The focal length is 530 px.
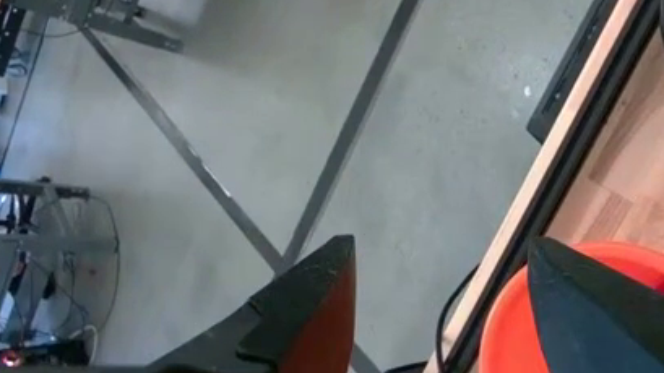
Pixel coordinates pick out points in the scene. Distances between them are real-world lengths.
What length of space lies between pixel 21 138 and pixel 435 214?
13.892 ft

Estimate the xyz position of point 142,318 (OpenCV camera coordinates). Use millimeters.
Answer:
(-954, 671, 2829)

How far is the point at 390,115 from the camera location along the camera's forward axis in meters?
1.73

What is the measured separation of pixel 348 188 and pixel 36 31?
396.3 centimetres

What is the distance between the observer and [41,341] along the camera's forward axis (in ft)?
11.56

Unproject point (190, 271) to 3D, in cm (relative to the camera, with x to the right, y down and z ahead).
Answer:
(-64.1, 39.1, 253.9)

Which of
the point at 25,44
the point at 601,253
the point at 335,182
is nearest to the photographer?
the point at 601,253

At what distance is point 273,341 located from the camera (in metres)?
0.07

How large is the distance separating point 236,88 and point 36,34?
3.11 m

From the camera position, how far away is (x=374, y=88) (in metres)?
1.79

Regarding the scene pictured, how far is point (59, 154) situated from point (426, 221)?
3.23 meters

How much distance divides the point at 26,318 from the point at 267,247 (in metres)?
2.11

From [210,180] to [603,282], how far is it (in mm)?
2483

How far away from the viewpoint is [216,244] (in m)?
2.40

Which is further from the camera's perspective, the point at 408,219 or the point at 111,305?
the point at 111,305

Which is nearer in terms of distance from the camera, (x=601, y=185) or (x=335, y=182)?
(x=601, y=185)

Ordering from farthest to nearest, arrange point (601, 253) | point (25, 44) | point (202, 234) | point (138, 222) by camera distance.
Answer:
point (25, 44)
point (138, 222)
point (202, 234)
point (601, 253)

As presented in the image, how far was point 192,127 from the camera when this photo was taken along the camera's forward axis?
266.2cm

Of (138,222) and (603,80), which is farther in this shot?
(138,222)

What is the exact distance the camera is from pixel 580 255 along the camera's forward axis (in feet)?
0.30

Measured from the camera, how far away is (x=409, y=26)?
1.70 meters

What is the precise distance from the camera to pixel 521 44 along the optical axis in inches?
54.71

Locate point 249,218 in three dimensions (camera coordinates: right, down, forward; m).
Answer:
(-0.334, 0.129, 2.244)
